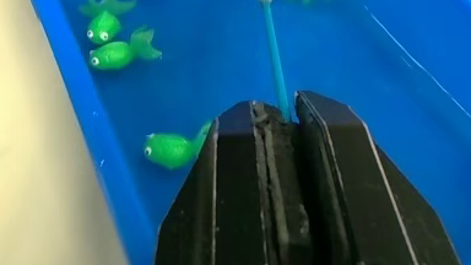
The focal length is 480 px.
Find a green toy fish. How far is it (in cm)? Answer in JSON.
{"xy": [104, 27], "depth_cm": 26.3}
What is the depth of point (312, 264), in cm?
6.0
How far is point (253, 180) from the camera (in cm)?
6.4
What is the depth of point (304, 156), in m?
0.074
